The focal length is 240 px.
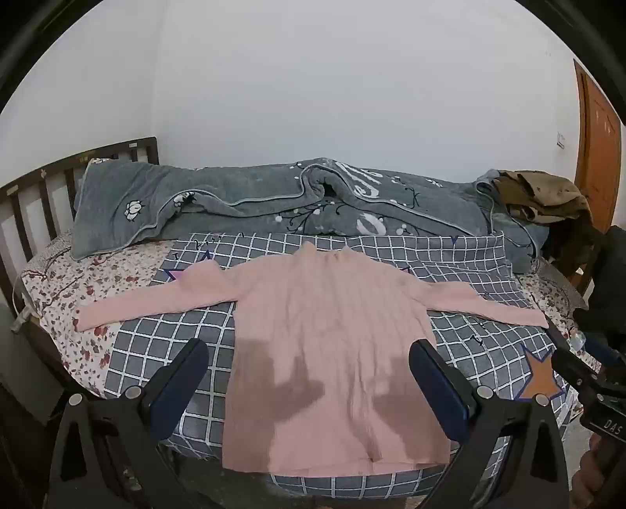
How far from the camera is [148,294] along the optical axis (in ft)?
1.372

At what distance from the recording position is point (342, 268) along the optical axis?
56.3 cm

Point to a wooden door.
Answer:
(599, 149)

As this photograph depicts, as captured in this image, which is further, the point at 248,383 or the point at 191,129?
the point at 191,129

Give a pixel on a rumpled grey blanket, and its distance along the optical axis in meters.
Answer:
(273, 204), 0.672 meters

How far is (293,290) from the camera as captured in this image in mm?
475

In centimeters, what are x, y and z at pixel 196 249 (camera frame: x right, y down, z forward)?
(-28.7, -5.7, 56.5)

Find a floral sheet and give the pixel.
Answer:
(70, 298)

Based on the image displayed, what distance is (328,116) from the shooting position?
87.3 centimetres

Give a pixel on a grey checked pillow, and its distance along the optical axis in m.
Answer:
(164,337), 0.346 m

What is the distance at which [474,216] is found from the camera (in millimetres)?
675

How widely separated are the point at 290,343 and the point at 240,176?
1.952 ft

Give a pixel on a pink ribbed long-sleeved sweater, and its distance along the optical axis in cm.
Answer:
(333, 333), 38.2 cm

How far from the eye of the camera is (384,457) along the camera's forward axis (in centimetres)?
23.5

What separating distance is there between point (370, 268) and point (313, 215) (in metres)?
0.231

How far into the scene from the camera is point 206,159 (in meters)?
1.001

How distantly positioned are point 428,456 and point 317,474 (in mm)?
157

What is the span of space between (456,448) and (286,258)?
52.7 centimetres

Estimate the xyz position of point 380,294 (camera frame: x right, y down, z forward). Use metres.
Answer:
(0.150, 0.046, 0.489)

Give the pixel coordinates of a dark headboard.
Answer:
[49,212]

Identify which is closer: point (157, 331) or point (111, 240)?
point (157, 331)

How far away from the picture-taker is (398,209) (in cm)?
68.0

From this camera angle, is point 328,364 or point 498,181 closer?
point 328,364
